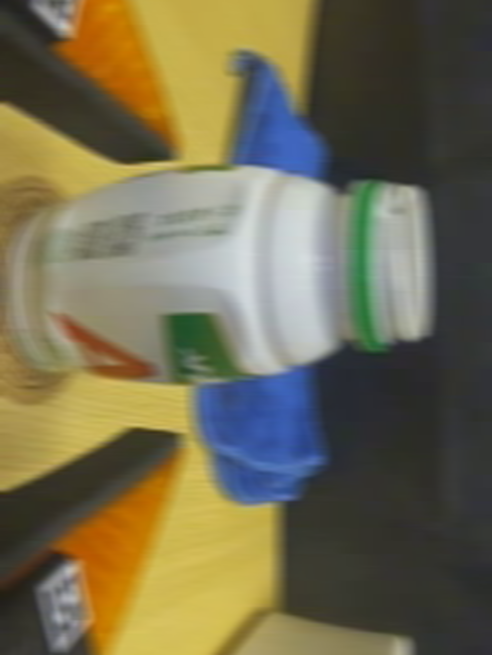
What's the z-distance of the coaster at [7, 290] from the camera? The camera is 17.8 cm from the coaster at [7, 290].
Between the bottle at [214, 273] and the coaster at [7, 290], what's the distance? About 10.3 cm, straight-line.
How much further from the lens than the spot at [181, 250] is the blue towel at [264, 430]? 25.5 cm, approximately.
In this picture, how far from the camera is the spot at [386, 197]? It's about 12.2 cm away.
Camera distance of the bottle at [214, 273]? 12.7 cm, roughly.
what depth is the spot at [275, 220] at 12.5 cm.
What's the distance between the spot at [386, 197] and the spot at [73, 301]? That's roughly 10.3 cm.
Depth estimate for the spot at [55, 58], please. Somewhere near 8.4 cm.
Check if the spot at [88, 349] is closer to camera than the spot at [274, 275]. nope
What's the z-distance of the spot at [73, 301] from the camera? 15.4 cm from the camera.
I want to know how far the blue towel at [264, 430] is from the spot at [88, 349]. Around 24.7 cm.
